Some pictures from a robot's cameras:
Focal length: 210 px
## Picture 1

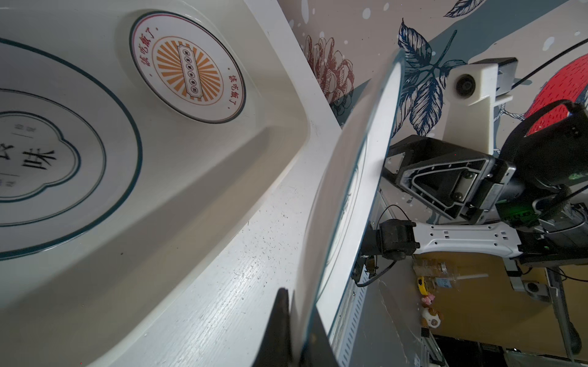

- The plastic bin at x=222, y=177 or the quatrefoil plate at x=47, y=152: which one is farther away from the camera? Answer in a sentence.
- Between the plastic bin at x=222, y=177 and the quatrefoil plate at x=47, y=152, the more distant from the lens is the plastic bin.
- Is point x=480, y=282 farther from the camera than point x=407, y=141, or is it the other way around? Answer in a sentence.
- Of point x=480, y=282 and point x=407, y=141, the one farther from the camera is point x=480, y=282.
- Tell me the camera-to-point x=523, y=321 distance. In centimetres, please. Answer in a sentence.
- Point x=523, y=321 lies at roughly 82.8 cm from the camera.
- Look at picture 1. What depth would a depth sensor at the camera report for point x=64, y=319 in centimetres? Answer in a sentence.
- From where the picture was taken, point x=64, y=319 is about 18.6 cm away.
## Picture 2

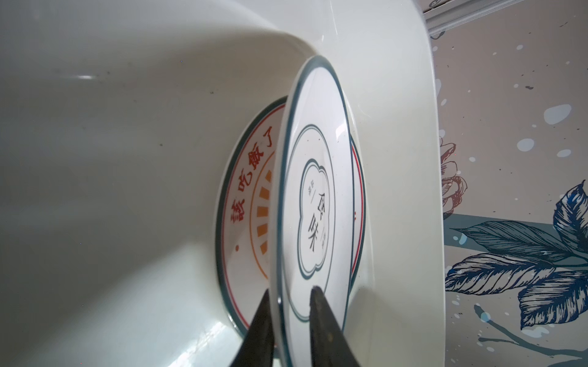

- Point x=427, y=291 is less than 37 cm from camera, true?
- Yep
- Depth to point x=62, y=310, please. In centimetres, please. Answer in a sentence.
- The z-distance from the camera to point x=62, y=310 is 7.2 cm.
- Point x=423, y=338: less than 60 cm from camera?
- Yep
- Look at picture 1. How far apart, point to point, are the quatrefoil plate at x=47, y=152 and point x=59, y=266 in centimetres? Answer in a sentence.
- distance from the quatrefoil plate at x=47, y=152 to point x=59, y=266 is roughly 10.1 cm
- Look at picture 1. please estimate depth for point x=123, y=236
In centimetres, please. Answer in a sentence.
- The distance from the camera to point x=123, y=236 is 23.1 cm.
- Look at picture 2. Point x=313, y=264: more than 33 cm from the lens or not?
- Nope
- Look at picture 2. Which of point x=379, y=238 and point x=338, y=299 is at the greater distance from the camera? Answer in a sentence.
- Comparing how far point x=379, y=238 and point x=338, y=299 are from the camera, the farther is point x=379, y=238.
